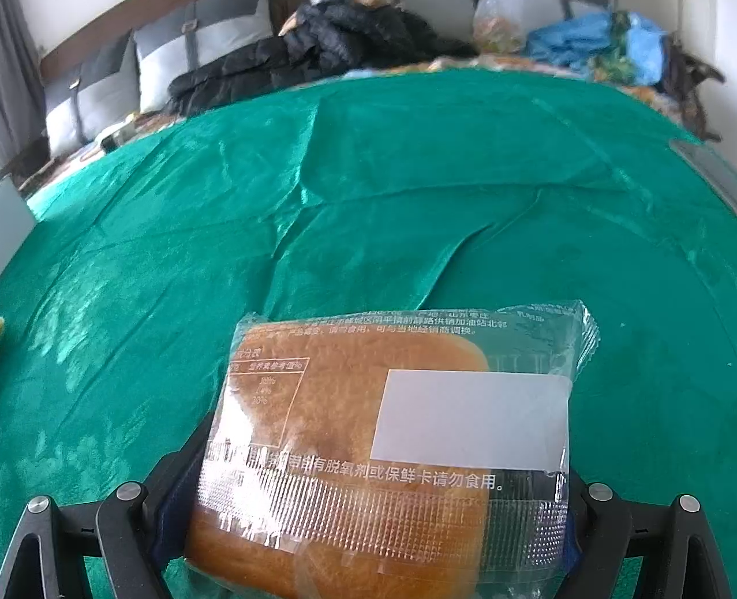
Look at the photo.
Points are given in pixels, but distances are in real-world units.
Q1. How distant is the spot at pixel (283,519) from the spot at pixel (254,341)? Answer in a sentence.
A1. The direct distance between the spot at pixel (254,341) and the spot at pixel (283,519) works out to 5.1 cm.

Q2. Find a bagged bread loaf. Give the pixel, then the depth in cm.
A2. (363,468), 7.0 cm

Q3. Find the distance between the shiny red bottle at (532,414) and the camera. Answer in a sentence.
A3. There isn't a shiny red bottle in this view.

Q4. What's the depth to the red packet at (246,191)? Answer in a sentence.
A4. I can't see the red packet here.

